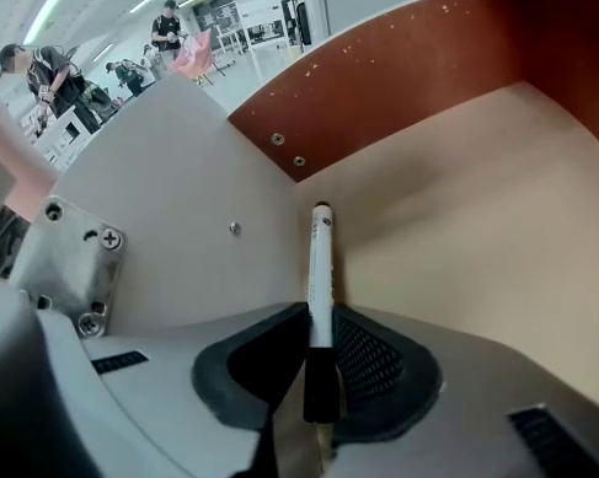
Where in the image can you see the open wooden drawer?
[522,209]

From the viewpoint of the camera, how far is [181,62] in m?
1.755

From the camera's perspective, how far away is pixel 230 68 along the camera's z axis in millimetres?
2455

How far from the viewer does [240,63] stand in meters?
2.490

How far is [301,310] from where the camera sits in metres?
0.104

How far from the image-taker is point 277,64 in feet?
6.391

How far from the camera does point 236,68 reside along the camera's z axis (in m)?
2.325

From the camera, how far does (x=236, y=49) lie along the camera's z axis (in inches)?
122.31
